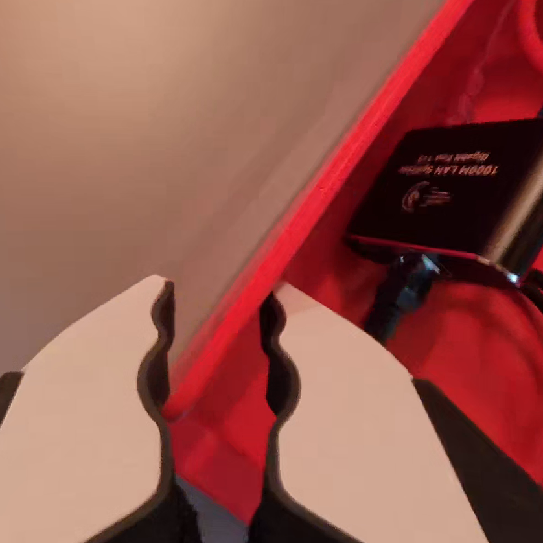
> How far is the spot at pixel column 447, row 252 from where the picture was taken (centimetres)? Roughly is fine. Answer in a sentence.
The spot at pixel column 447, row 252 lies at roughly 17 centimetres from the camera.
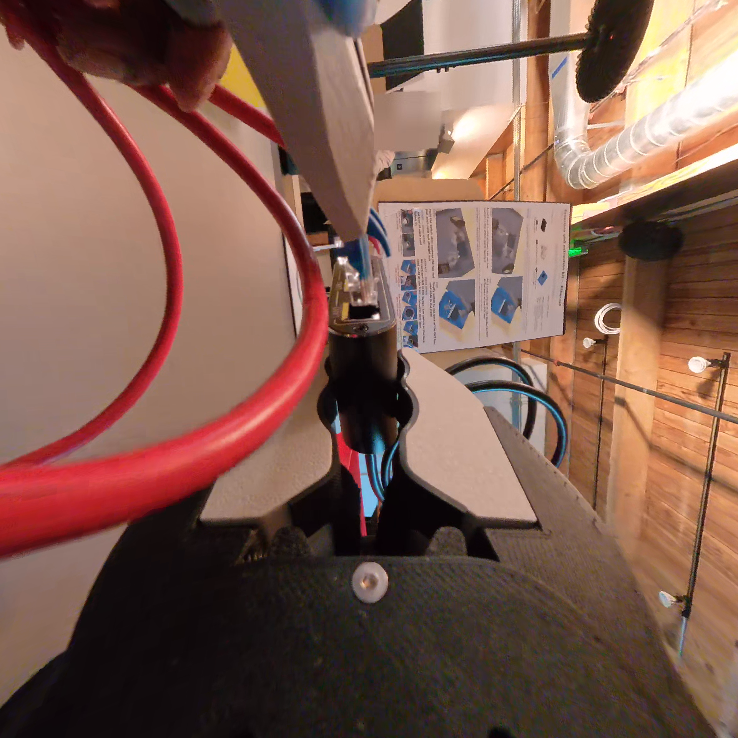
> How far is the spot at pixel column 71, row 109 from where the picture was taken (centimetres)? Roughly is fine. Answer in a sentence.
The spot at pixel column 71, row 109 lies at roughly 16 centimetres from the camera.
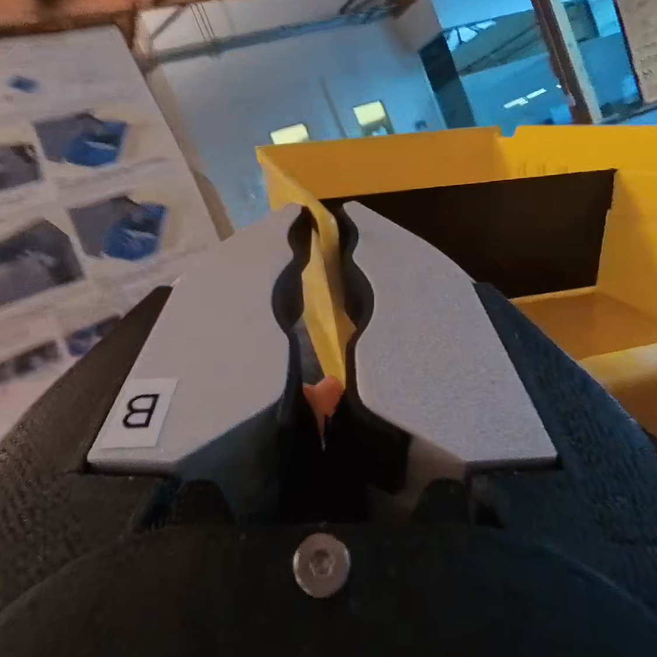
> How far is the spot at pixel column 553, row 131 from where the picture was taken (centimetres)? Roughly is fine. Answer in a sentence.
The spot at pixel column 553, row 131 lies at roughly 30 centimetres from the camera.
